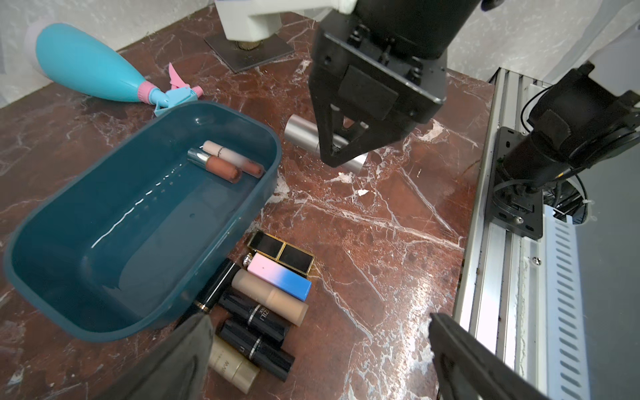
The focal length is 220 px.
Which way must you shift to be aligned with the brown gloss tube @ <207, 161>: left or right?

The answer is left.

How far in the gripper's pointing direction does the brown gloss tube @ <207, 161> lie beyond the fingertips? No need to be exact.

That'd be 23 centimetres.

